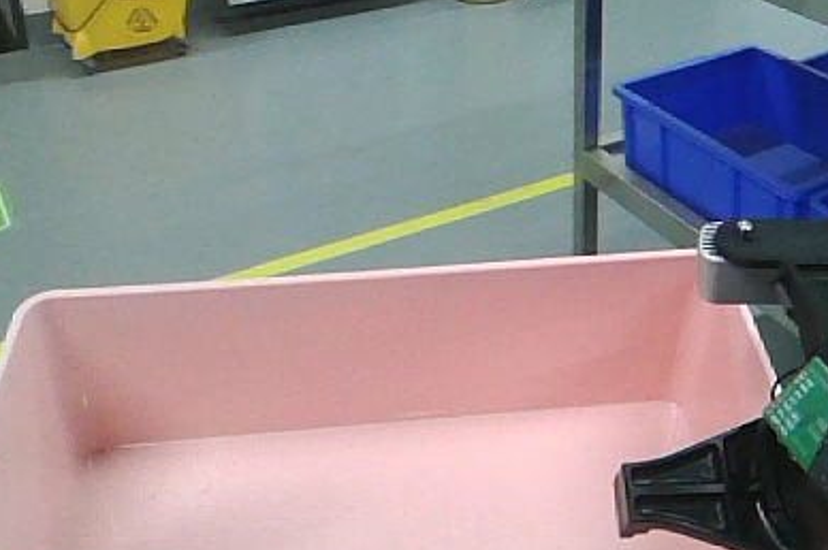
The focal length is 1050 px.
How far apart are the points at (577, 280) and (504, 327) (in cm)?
4.4
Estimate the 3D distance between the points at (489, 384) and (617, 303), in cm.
8.0
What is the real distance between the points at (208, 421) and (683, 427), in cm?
24.0
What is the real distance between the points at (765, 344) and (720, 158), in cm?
124.7
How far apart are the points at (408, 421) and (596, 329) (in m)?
0.107
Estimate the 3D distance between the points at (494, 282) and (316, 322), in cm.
8.5
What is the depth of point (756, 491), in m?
0.366
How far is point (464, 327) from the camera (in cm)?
50.7
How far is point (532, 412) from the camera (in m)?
0.545
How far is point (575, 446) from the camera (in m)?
0.534
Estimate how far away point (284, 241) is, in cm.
242.6
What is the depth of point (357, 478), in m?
0.510
